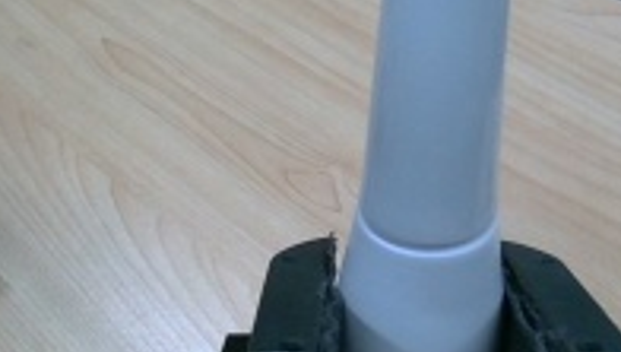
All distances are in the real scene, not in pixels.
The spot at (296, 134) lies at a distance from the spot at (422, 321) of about 22.8 cm.
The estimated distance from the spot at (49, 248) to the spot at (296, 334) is 22.7 cm.
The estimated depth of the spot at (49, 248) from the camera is 28.0 cm.
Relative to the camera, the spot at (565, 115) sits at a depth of 30.6 cm.
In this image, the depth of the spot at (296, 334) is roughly 7.7 cm.
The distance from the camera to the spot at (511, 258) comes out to 9.5 cm.
